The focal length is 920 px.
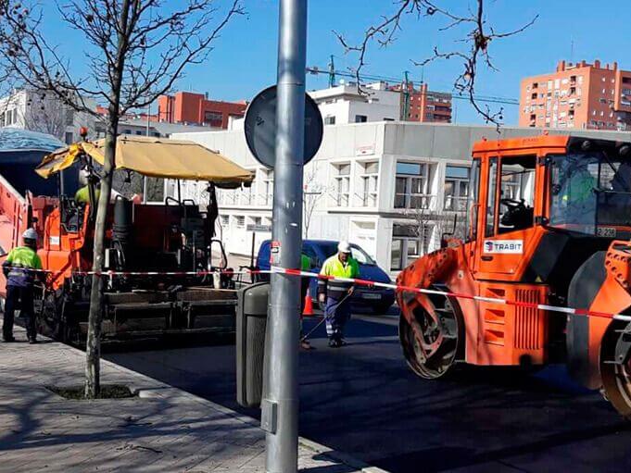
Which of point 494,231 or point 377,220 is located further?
point 377,220

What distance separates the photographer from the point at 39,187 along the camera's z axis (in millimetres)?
18236

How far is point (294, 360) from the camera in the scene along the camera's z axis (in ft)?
19.6

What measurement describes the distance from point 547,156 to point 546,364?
2.17 m

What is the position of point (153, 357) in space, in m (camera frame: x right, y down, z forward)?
(-2.20, 1.65, 12.34)

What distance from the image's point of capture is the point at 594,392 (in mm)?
10478

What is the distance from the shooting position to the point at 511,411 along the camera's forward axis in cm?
938

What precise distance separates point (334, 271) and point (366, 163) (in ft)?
105

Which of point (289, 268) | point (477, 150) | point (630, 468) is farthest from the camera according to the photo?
point (477, 150)

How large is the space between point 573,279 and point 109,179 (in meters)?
4.64

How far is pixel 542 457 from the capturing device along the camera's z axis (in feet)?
24.5

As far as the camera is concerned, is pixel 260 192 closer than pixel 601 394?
No

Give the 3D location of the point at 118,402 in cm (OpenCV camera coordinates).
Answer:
(-185, 156, 850)

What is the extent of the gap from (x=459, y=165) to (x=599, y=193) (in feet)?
119

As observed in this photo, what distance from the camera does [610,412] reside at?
9.46 m

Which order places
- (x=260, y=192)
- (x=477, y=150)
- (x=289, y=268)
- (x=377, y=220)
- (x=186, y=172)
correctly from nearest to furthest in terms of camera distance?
(x=289, y=268) < (x=477, y=150) < (x=186, y=172) < (x=377, y=220) < (x=260, y=192)

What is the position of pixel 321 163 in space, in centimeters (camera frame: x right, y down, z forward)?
(33, -391, 4917)

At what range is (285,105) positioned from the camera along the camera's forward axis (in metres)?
5.89

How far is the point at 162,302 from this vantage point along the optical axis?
13.0 m

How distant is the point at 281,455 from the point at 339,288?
7.80 m

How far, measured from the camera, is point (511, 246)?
32.5ft

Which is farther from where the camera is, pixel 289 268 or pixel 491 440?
pixel 491 440

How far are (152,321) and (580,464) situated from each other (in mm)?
7081
